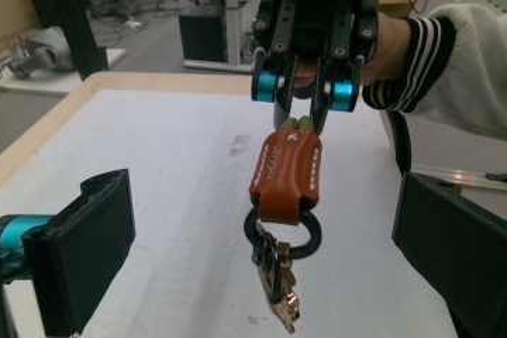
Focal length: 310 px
Based on this photo, what's the distance between the orange-brown leather sleeve at (286, 172) and the brass clip at (279, 286)? (in centimeters)
Answer:
4.0 cm
Would a 1 cm slot accommodate the orange-brown leather sleeve widthwise? Return a boolean.
Answer:
false
Report the depth value at the orange-brown leather sleeve. (in centimeters)
Answer:
10.2 cm
